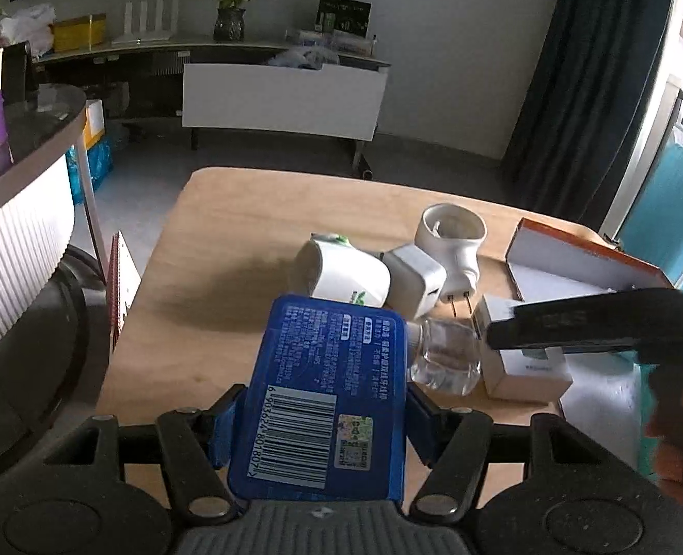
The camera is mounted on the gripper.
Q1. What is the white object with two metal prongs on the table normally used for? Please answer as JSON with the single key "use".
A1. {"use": "plugging into an electrical socket"}

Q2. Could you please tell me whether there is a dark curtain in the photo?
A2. Yes, a dark curtain hangs on the right side of the room.

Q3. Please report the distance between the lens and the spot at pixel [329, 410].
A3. The depth is 127 millimetres.

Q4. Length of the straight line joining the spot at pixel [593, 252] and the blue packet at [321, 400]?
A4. I get 358 millimetres.

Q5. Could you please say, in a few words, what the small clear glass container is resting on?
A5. On the wooden table

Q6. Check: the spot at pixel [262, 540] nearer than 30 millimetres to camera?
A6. no

